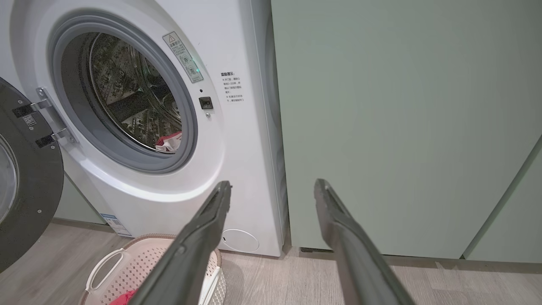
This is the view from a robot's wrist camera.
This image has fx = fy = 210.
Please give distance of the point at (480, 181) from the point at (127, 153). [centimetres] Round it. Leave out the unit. 78
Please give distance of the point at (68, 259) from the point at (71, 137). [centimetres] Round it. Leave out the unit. 53
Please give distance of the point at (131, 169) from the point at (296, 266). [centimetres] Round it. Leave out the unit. 53
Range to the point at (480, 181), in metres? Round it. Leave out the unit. 0.36
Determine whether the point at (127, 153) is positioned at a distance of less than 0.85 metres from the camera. Yep.
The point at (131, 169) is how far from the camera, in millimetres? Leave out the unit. 535
